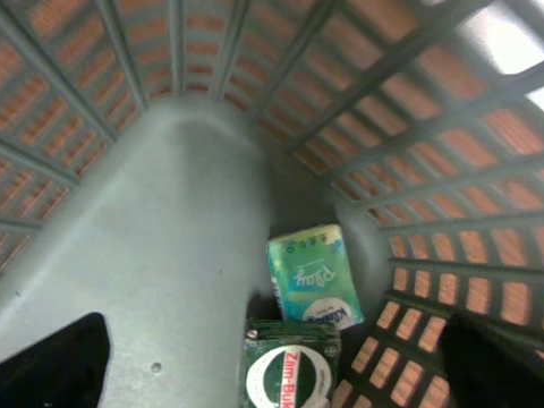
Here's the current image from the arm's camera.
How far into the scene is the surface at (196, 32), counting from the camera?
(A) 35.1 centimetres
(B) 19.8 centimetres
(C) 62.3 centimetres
(B) 19.8 centimetres

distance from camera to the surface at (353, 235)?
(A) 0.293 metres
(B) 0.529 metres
(A) 0.293 metres

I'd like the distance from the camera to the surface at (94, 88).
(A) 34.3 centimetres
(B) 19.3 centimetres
(B) 19.3 centimetres

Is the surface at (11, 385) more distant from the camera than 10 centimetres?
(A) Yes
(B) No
(B) No

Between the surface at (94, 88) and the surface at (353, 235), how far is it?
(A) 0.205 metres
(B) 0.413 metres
(A) 0.205 metres

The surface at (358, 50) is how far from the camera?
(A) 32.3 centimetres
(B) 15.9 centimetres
(B) 15.9 centimetres

